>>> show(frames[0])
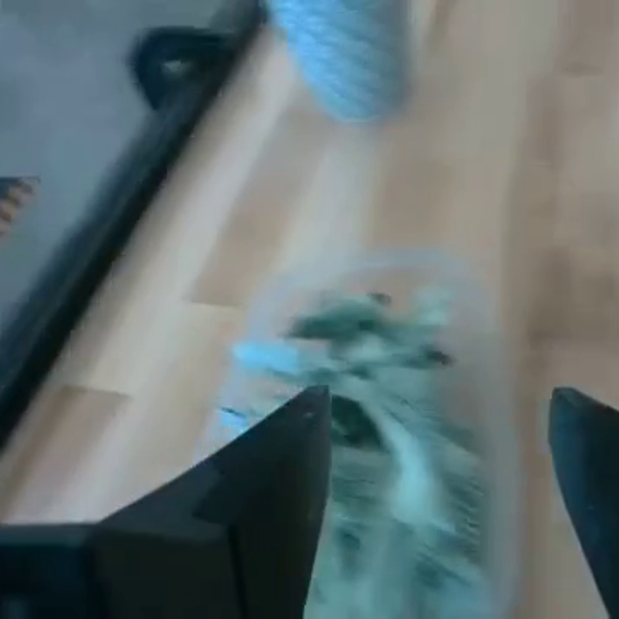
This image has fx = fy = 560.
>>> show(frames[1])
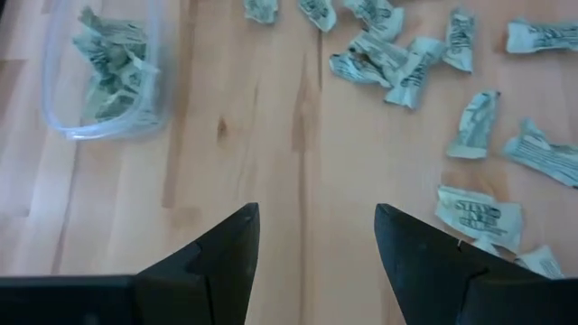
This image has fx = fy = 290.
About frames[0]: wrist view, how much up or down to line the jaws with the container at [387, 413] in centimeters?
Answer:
down by 3.7
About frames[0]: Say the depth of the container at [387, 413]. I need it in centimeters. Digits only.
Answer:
18.2
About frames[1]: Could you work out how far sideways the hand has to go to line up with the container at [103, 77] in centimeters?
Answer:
left by 16.6
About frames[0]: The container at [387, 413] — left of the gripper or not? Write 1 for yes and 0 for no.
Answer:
1
